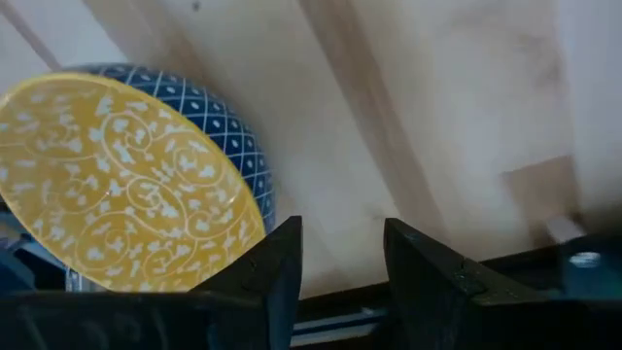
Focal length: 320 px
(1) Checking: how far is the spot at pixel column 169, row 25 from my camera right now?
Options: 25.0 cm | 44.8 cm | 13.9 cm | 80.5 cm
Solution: 13.9 cm
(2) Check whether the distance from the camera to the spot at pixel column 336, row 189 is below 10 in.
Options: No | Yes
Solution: Yes
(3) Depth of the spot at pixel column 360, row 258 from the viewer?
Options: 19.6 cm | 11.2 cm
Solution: 19.6 cm
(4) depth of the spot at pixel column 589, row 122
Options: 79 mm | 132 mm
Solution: 132 mm
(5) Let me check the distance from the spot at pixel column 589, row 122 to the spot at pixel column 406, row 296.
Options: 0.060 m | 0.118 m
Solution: 0.118 m
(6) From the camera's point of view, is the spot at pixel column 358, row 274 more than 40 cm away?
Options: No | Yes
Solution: No
